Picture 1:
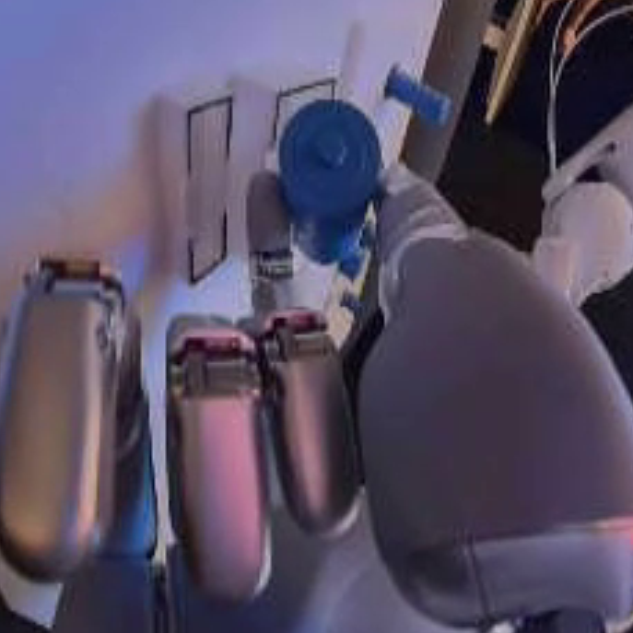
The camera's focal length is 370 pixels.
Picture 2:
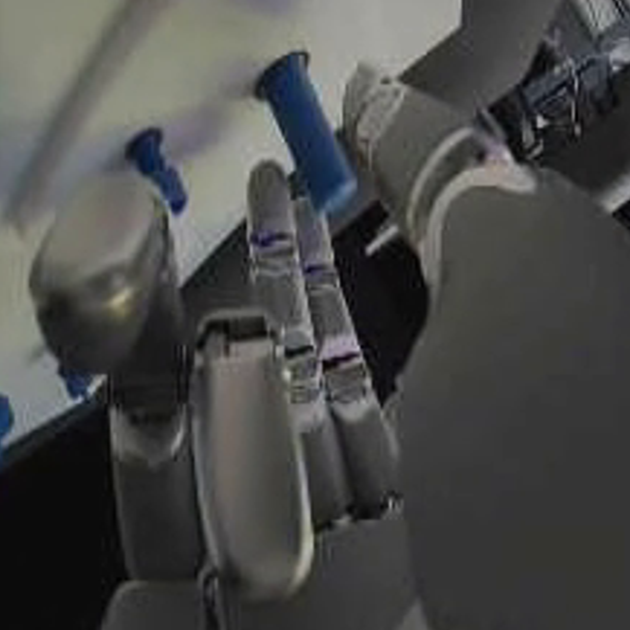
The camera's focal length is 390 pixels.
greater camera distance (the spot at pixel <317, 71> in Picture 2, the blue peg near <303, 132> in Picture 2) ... the spot at pixel <317, 71> in Picture 2
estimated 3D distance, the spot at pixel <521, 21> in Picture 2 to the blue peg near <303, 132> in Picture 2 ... 253mm
